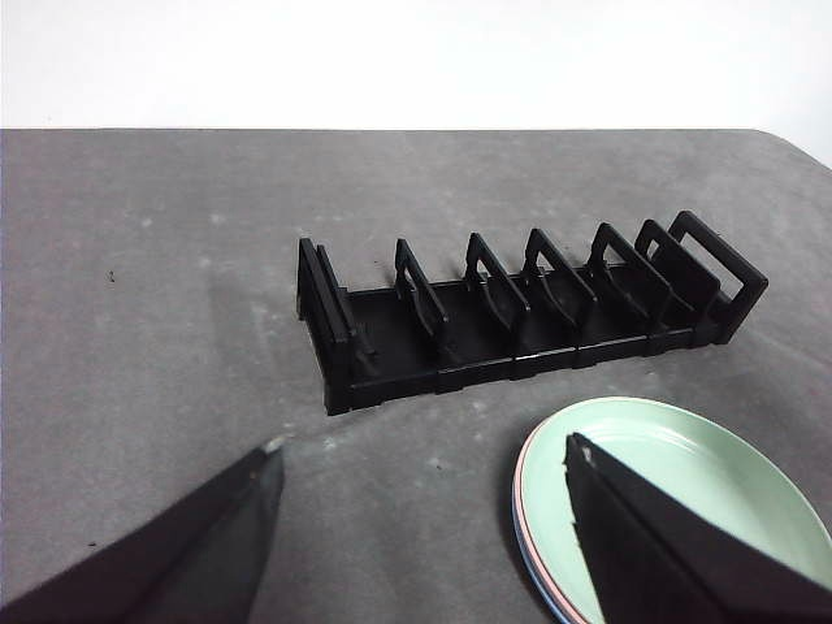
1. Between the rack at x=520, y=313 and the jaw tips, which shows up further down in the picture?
the jaw tips
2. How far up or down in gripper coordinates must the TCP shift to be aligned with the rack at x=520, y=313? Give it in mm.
down 91mm
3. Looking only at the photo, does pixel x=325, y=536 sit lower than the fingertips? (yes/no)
yes
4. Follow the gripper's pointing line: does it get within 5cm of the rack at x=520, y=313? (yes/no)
no
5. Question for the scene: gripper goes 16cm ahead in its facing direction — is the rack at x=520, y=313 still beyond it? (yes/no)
yes
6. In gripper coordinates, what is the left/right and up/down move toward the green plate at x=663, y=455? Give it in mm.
right 182mm and down 191mm
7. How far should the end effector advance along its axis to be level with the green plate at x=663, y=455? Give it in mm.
283mm
